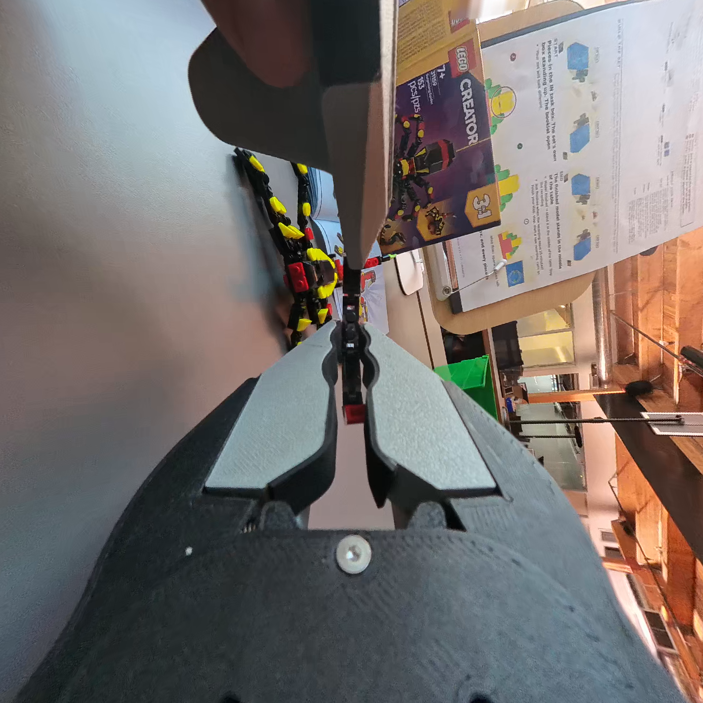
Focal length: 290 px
Can you tell how far pixel column 145, row 80 is from the camera? No need to be exact. Say it as you would aloud. Five inches
Need depth of pixel column 222, row 7 from the camera. No need to be exact. Say it as you would aloud. Three inches
Estimate the camera's range to pixel column 9, row 632. No need to be exact. Say it as you would aloud. Three inches
Check: pixel column 363, row 248 nearer than 2.9 inches to camera? Answer yes or no. No
I'd like the distance from the camera to pixel column 397, row 454. No need to be exact. Say it as you would aloud. Three inches
